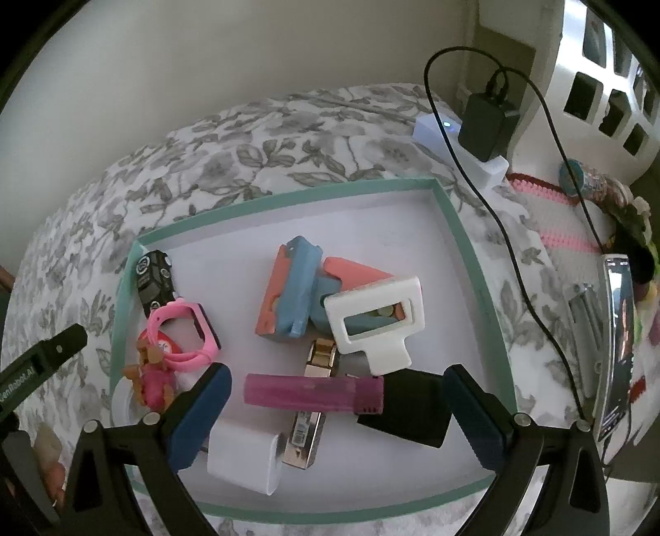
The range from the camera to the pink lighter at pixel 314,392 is 4.9 inches.
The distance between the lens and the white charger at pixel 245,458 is 4.5 inches.
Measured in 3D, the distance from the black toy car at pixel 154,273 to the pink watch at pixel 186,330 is 2.2 inches.
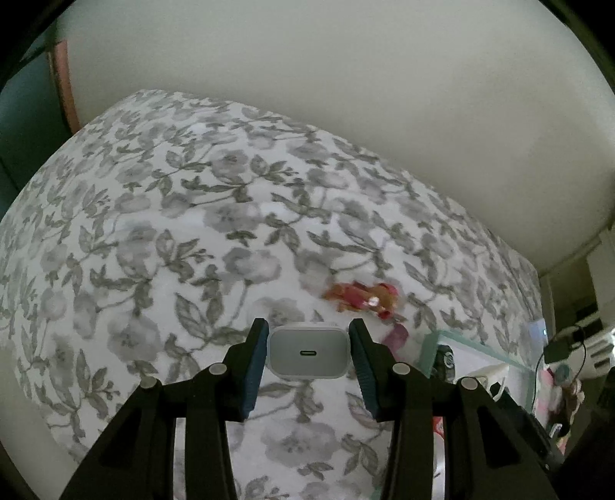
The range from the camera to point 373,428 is 8.0 inches.
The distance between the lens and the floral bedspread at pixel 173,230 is 10.0 inches.
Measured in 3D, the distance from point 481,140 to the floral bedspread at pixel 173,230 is 21.5 inches.
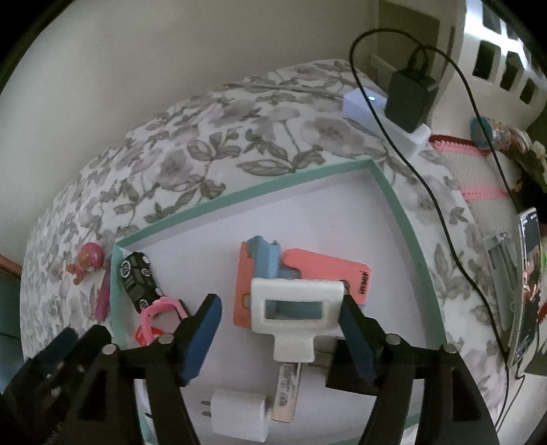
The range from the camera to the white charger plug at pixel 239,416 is 4.5 inches.
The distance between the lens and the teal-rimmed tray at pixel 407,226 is 5.7 inches.
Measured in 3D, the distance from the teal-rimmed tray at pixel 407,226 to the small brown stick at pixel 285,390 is 6.1 inches.
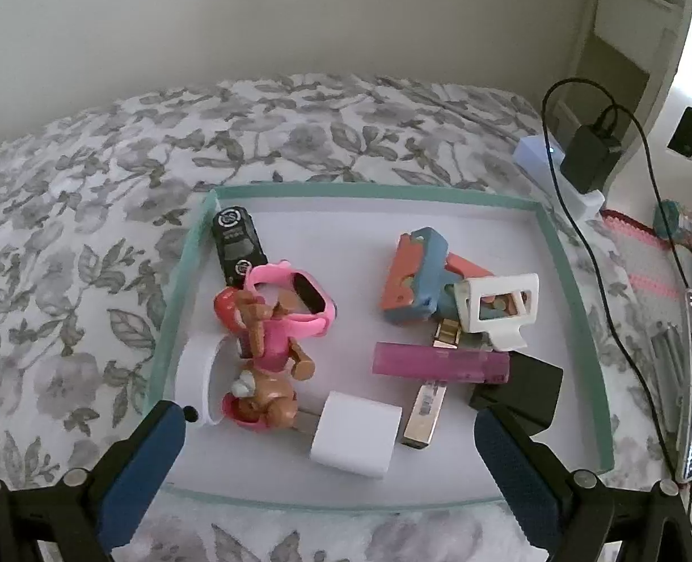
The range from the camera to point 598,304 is 9.8 inches.
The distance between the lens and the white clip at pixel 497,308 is 8.7 inches.
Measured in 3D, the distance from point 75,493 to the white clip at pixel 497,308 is 9.4 inches.
